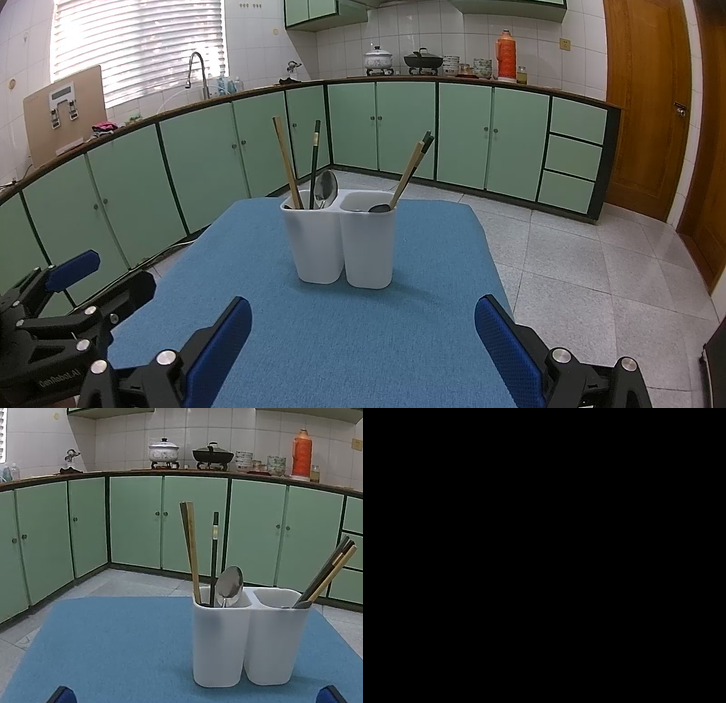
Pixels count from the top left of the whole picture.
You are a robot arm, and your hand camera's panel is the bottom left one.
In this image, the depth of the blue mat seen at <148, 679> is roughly 38 cm.
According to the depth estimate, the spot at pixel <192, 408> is 231 cm from the camera.
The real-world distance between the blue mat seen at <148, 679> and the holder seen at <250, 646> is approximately 15 cm.
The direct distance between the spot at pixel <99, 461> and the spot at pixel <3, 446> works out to 113 cm.
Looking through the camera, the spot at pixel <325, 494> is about 161 cm away.
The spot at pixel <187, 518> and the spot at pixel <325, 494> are 156 cm apart.
